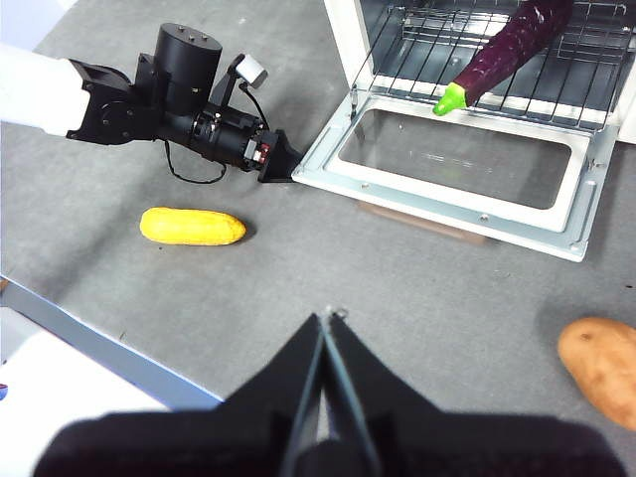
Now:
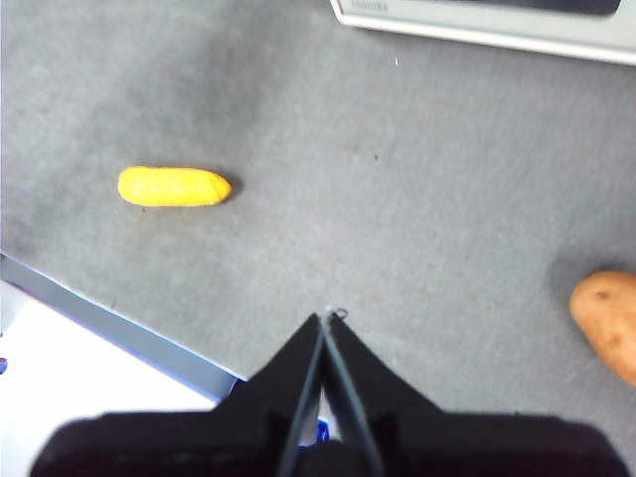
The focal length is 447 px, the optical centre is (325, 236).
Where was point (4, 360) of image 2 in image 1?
[5, 386]
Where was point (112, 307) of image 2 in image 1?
[120, 339]
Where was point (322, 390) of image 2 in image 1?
on the gripper
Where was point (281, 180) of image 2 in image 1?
[292, 226]
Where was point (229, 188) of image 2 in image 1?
[243, 230]
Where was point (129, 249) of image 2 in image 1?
[142, 284]
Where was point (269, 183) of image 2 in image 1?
[281, 228]
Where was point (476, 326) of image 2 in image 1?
[471, 367]
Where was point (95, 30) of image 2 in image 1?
hidden
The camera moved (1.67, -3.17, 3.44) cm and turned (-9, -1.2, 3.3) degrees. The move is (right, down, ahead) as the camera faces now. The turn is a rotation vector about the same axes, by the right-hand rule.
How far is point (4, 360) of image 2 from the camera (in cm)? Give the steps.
In image 1: (5, 386)
Lens distortion: small
With the camera's turn undone = (5, 386) rotated by (9, 1.2, -3.3) degrees = (38, 326)
Parallax in x = 38 - 4 = 34 px
Pixels from centre = 38 - 325 = -287 px
Depth = (focal length * move right - pixels from centre * move ahead) / parallax = (447 * 1.67 - (-287) * 3.44) / 34 = (746.49 - (-987.28)) / 34 = 1733.77 / 34 = 51.0 cm
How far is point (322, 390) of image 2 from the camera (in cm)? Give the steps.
In image 1: it moves with the camera, so can't triangulate
Depth: about 12.1 cm
